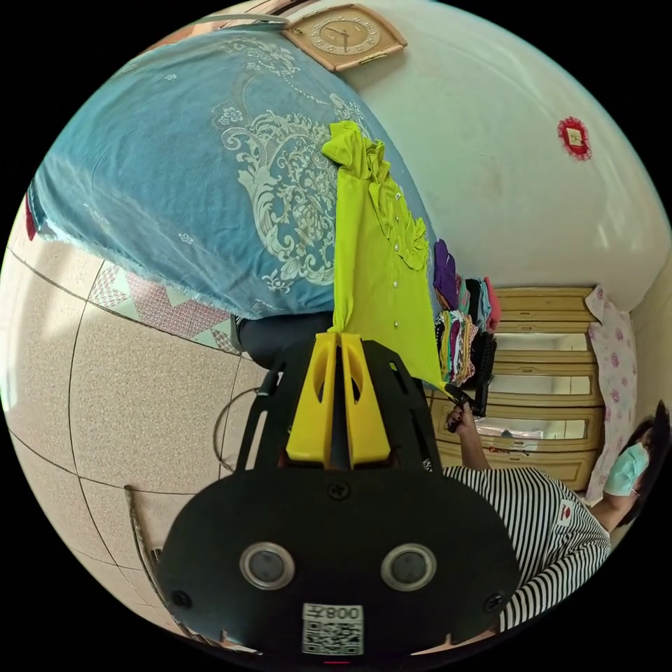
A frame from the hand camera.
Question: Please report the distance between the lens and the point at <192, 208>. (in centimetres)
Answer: The depth is 18.4 centimetres.

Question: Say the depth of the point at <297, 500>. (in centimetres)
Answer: The depth is 4.4 centimetres.

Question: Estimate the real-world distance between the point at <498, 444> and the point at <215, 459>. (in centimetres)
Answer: Somewhere around 221.8 centimetres.

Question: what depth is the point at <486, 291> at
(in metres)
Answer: Close to 1.387 metres.

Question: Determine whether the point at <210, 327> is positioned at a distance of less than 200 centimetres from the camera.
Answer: Yes.

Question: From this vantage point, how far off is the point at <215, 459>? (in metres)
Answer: Estimated at 0.726 metres.

